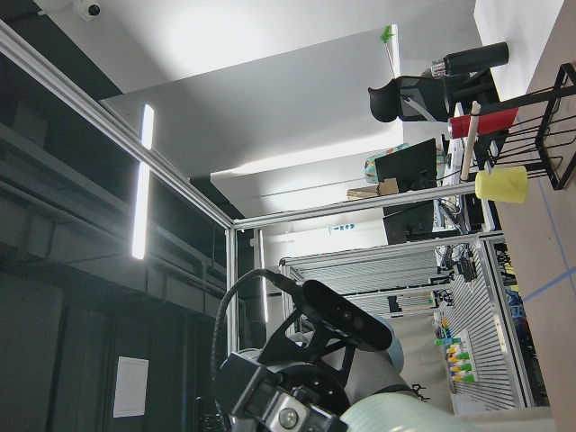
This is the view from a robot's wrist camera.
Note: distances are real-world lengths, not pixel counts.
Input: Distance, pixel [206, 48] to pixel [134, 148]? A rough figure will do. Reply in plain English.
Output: The Euclidean distance from pixel [206, 48] to pixel [134, 148] measures 2.6 m.
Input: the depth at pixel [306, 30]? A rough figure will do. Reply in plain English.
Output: The depth of pixel [306, 30] is 3.2 m.
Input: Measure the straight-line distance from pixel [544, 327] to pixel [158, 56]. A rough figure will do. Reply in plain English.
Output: The direct distance between pixel [544, 327] and pixel [158, 56] works out to 3.3 m.
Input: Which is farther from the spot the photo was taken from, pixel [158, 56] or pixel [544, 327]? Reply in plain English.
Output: Out of pixel [158, 56] and pixel [544, 327], the one further from the camera is pixel [158, 56].
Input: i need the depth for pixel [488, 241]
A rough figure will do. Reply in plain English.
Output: Pixel [488, 241] appears at a camera distance of 1.9 m.
